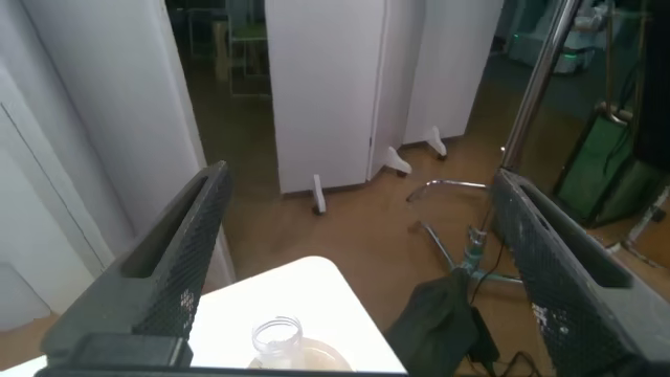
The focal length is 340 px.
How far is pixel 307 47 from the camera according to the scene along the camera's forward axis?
1140 mm

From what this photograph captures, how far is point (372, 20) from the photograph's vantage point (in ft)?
3.72

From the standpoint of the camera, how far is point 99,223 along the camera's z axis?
2.479ft

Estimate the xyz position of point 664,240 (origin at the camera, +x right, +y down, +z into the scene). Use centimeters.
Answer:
(124.4, 18.2, 126.0)

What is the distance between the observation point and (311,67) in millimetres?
1187

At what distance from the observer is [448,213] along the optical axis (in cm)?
149.6

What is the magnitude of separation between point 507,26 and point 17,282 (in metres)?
3.97

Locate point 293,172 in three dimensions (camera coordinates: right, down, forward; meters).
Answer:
(-0.165, -0.083, 1.447)

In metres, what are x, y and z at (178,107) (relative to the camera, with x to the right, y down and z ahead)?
(-0.351, -0.193, 0.772)

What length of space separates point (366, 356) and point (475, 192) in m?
1.47

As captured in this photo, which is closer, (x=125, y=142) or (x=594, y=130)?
(x=125, y=142)

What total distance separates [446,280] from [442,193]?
66.7cm

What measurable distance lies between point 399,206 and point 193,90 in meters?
1.72

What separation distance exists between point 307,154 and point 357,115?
10.17 inches

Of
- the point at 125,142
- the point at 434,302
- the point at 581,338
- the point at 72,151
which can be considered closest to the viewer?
the point at 581,338

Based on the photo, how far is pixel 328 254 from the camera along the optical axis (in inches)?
51.28

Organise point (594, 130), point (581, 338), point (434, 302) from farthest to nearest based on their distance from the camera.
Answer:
1. point (594, 130)
2. point (434, 302)
3. point (581, 338)

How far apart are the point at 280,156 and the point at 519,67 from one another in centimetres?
261.8

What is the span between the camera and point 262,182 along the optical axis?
1628mm

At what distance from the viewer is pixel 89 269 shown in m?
0.77

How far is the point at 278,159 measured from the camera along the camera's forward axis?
1.38m

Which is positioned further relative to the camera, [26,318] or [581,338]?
[26,318]

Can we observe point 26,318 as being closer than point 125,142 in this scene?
No
